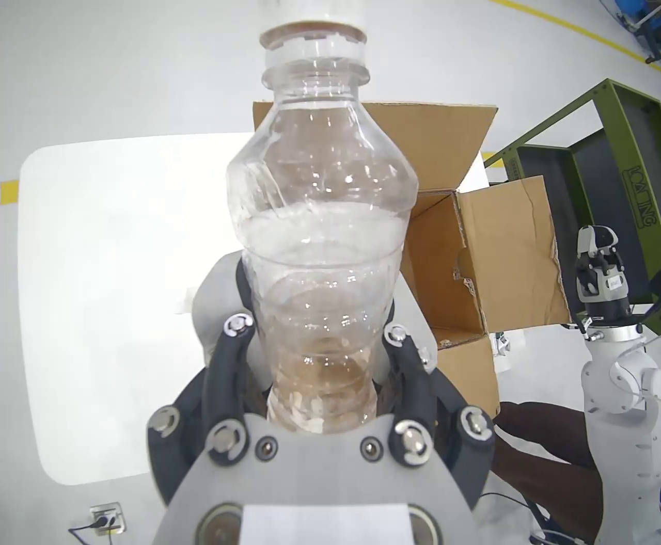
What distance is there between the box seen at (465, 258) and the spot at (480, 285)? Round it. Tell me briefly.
roughly 5 centimetres
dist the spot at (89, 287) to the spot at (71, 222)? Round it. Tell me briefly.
Estimated: 12 centimetres.
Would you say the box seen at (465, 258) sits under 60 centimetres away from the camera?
Yes.
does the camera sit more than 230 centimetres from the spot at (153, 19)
No.
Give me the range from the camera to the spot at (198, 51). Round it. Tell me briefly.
Approximately 112 centimetres.
